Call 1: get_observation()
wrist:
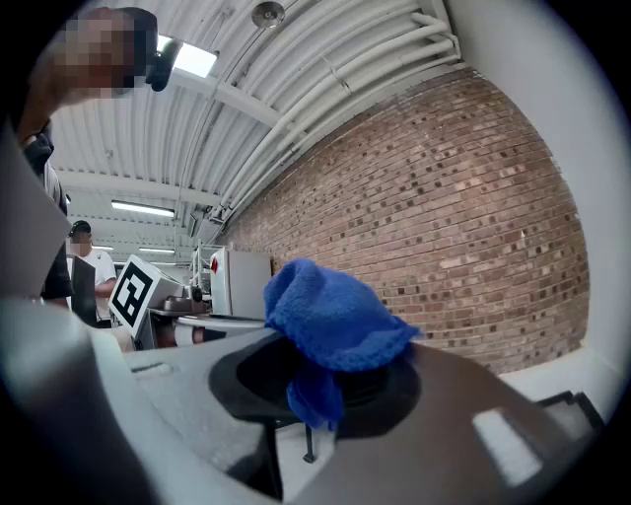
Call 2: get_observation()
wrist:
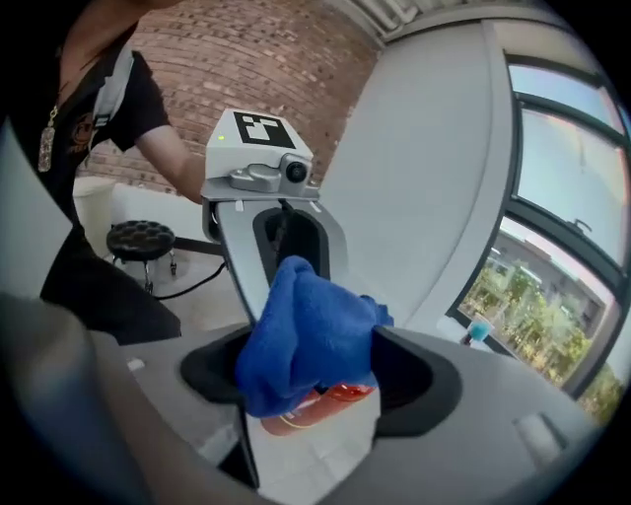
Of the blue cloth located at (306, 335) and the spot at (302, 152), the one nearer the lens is the blue cloth located at (306, 335).
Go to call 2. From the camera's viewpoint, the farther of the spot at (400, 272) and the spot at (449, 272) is the spot at (400, 272).
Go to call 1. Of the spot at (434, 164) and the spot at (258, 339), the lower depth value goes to the spot at (258, 339).
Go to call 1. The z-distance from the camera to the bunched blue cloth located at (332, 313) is 8.0 centimetres.
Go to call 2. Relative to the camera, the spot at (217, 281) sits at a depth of 75.2 centimetres.
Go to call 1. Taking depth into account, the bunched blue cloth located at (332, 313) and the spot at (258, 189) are 238.3 centimetres apart.
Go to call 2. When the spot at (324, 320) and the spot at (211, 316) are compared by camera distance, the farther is the spot at (211, 316).
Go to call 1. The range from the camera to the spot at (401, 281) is 85.1 centimetres.
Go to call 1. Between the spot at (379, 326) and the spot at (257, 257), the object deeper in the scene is the spot at (257, 257).
